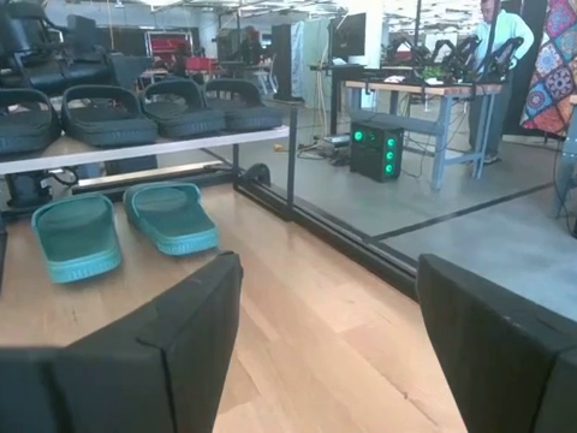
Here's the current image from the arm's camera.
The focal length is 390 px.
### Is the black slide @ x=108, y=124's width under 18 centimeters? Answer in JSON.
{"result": true}

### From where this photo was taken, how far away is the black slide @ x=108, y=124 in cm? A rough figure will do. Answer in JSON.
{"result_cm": 47}

